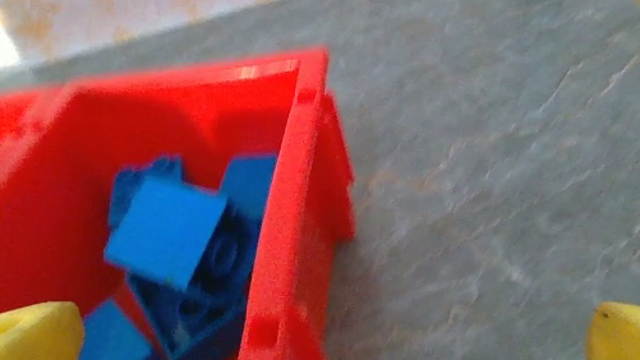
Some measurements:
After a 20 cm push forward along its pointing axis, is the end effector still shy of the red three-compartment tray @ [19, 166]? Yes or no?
no

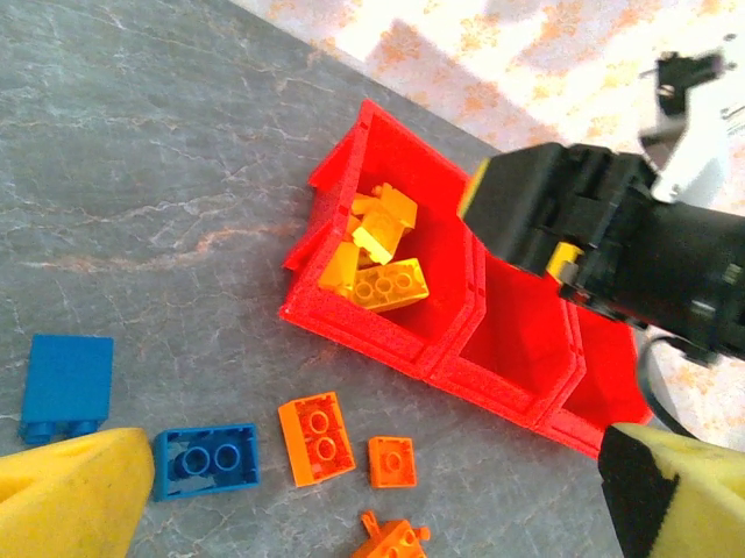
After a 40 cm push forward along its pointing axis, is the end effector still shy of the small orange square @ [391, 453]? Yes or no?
no

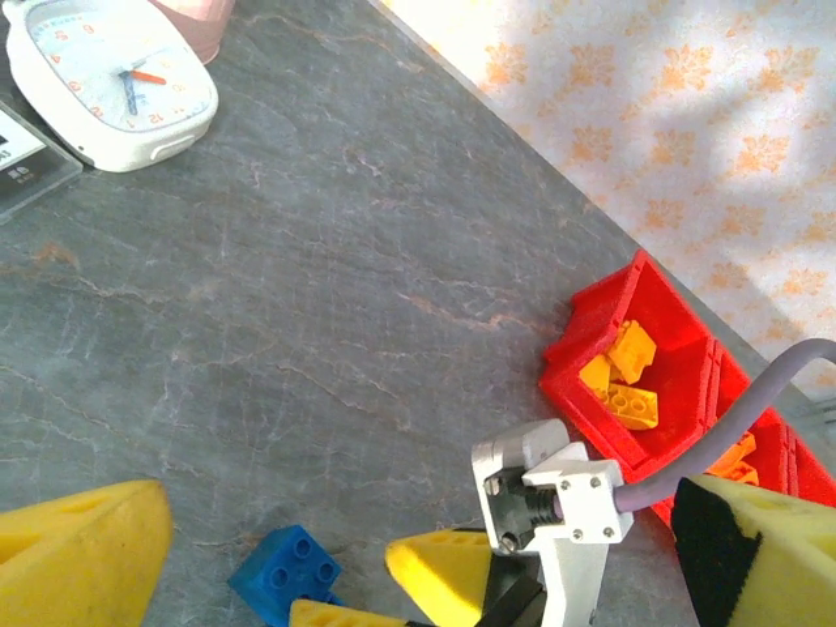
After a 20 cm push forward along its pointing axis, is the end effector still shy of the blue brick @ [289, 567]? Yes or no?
no

